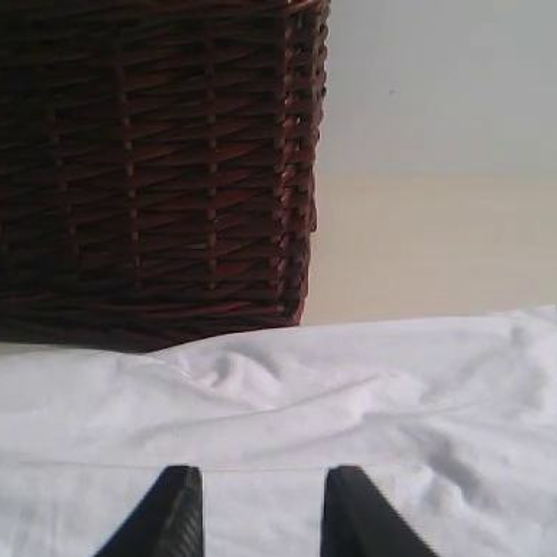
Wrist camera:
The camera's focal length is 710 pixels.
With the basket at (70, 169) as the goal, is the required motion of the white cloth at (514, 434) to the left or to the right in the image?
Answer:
left
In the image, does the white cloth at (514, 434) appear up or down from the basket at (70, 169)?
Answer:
down
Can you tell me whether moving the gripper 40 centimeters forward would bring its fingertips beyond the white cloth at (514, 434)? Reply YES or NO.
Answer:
YES
